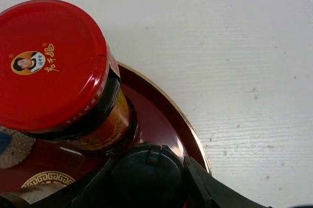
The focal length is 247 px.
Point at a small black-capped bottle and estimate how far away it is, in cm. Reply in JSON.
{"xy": [147, 189], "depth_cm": 12.1}
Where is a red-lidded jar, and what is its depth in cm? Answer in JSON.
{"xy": [41, 64], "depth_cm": 11.0}
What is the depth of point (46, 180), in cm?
23.4
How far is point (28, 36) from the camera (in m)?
0.113
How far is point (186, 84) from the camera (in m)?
0.252
